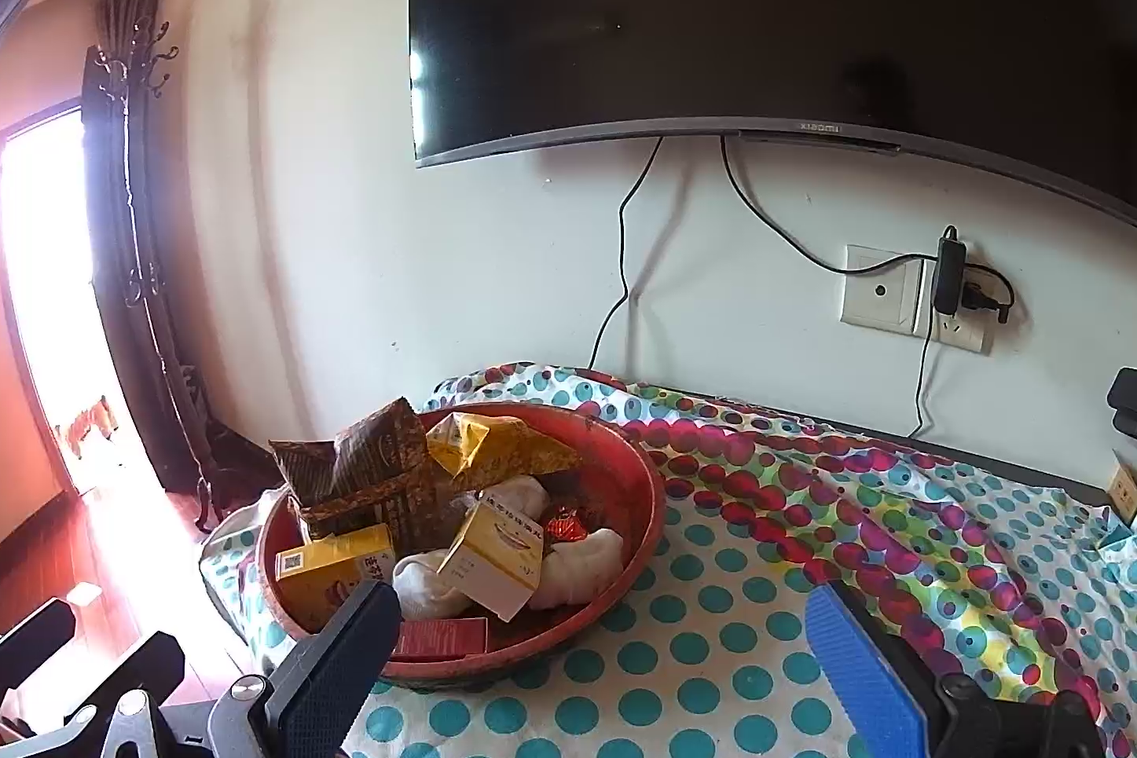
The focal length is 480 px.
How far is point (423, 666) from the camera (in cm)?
22.0
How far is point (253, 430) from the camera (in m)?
1.515
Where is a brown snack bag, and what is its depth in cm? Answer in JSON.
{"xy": [369, 461], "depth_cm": 30.1}
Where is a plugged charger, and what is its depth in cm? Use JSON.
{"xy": [951, 288], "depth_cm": 34.7}
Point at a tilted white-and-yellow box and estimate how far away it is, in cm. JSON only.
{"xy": [499, 551], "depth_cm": 26.3}
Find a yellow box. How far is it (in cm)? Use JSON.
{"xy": [334, 563], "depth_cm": 26.9}
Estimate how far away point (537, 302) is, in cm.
64.6
